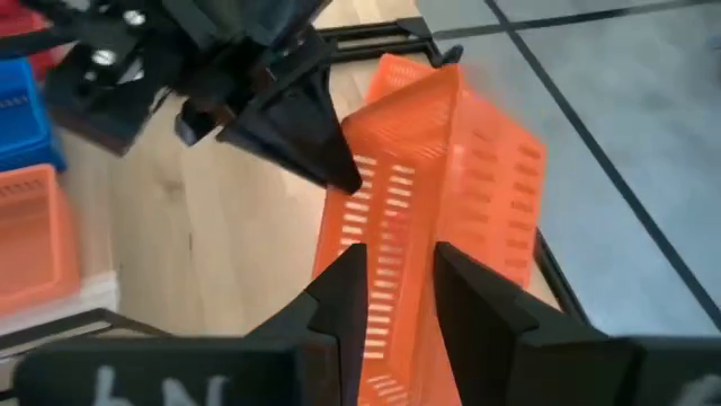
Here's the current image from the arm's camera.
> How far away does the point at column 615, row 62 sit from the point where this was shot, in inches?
About 77.7 in from the camera.
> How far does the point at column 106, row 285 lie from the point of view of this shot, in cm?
The point at column 106, row 285 sits about 32.0 cm away.
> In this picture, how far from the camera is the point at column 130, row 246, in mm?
Approximately 479 mm.
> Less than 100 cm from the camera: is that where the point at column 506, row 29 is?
Nope
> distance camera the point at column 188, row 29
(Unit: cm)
Its depth is about 14.5 cm.
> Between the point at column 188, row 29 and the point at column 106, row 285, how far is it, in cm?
The distance is about 27.6 cm.
